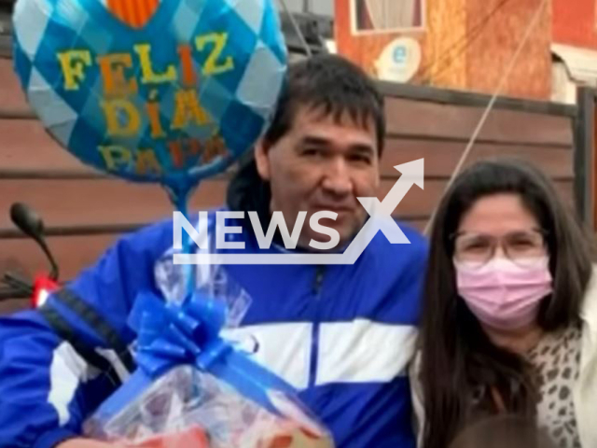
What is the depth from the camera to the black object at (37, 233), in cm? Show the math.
Opposite edges: (11, 204), (59, 274)
Actual size across the view ~ 27.1 cm
Size in the image = sqrt((59 - 11)**2 + (274 - 204)**2) = 85 px
Focal length ~ 1170 px
Depth = focal length * actual size / size in the image = 1170 * 27.1 / 85 = 373.0 cm
